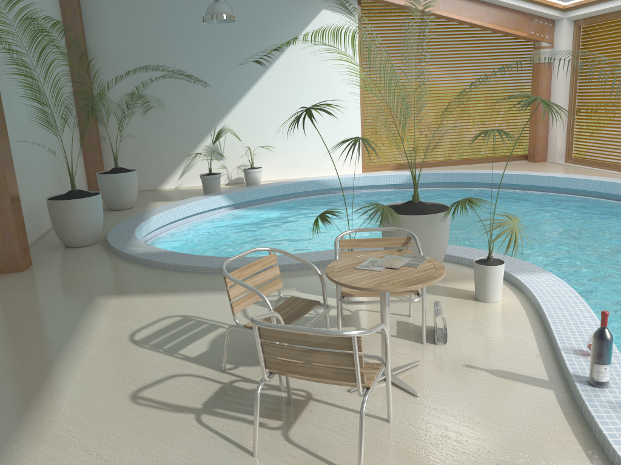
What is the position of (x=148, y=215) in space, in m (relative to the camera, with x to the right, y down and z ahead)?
(-2.49, -0.27, 8.29)

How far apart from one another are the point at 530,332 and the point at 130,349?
2.91 meters

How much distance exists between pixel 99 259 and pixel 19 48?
134 inches

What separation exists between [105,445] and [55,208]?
4.57m

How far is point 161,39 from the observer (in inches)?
415

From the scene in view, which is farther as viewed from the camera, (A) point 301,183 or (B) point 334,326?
(A) point 301,183

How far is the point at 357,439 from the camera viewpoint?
2.77 m

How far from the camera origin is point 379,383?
3.30 m

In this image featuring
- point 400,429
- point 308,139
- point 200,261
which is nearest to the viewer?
point 400,429

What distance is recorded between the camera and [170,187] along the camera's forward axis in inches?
443

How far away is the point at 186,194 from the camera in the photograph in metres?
10.5

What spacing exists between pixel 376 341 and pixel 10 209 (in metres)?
4.31

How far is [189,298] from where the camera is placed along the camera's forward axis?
490 centimetres

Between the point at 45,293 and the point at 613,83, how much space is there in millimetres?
5117

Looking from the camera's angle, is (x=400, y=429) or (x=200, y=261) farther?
(x=200, y=261)

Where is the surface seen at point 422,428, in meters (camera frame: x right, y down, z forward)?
(0.59, 1.04, 2.84)

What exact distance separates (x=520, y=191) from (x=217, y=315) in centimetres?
783

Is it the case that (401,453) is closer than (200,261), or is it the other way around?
(401,453)

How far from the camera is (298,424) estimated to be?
292 centimetres

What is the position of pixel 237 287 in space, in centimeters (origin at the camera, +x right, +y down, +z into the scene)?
(-47, 35, 343)

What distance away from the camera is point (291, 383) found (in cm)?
335

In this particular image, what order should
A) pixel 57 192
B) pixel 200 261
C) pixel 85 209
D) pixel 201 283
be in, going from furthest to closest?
pixel 57 192, pixel 85 209, pixel 200 261, pixel 201 283

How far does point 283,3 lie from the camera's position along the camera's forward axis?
1081 centimetres
